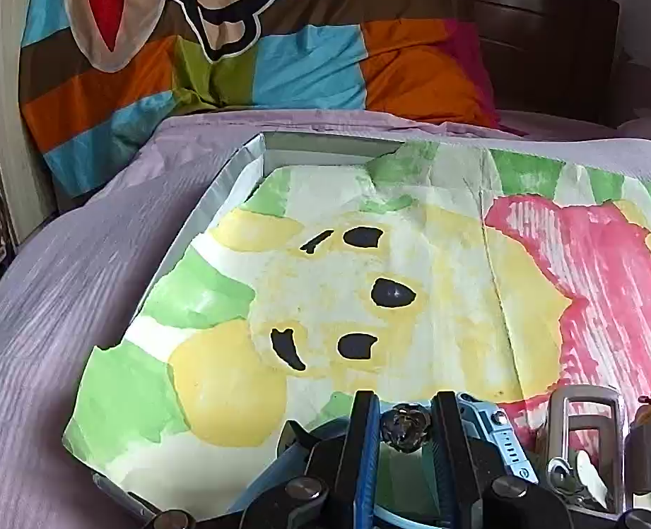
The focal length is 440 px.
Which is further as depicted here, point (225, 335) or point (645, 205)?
point (645, 205)

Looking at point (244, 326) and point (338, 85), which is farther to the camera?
point (338, 85)

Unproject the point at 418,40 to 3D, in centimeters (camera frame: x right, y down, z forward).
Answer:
(23.0, -62.4, 107.2)

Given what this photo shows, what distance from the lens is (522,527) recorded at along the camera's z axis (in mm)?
59

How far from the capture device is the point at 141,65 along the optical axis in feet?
2.96

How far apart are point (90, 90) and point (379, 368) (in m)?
1.07

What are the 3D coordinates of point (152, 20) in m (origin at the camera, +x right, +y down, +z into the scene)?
(-0.453, -0.599, 0.898)

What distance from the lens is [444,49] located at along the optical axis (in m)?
1.10

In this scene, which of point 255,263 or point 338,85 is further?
point 338,85

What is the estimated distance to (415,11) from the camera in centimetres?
107.6

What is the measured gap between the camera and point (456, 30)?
1.12m

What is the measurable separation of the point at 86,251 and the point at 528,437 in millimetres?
282

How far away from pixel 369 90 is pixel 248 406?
96.6 cm

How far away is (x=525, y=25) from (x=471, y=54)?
31.6 cm

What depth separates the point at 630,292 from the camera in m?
0.23

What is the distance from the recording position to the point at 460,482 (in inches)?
2.96

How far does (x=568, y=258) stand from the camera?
248 millimetres

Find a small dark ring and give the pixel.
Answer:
[406, 429]
